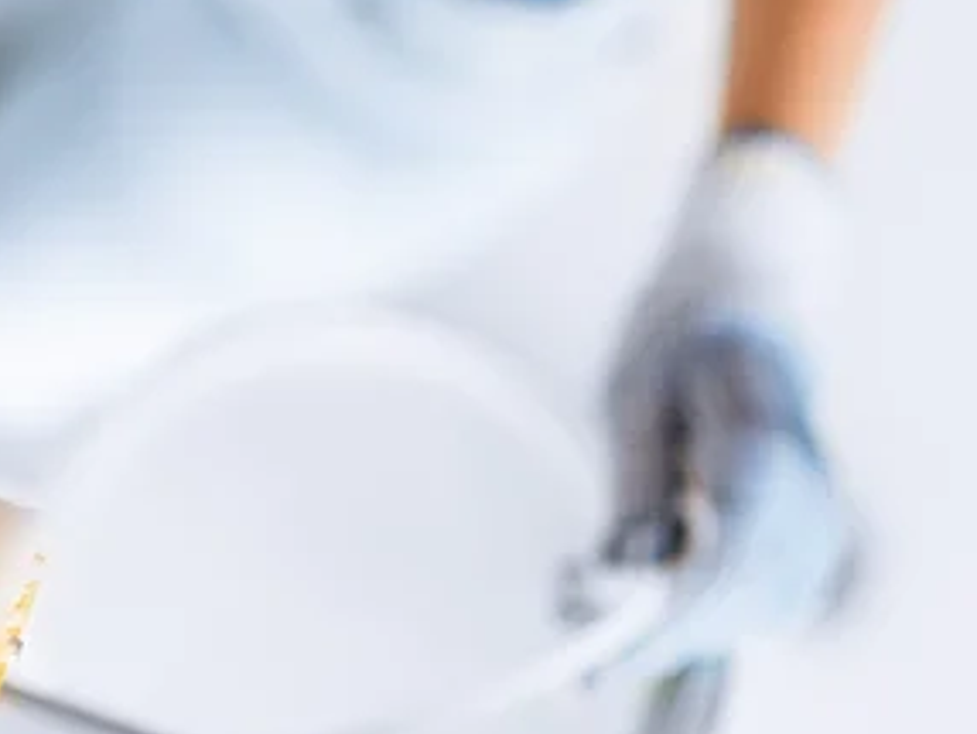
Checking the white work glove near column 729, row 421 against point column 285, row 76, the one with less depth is the white work glove near column 729, row 421.
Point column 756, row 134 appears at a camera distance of 1.1 m.
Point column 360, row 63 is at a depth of 1.3 m.
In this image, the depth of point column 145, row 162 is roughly 1.3 m.
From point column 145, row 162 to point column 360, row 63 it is 0.1 m.
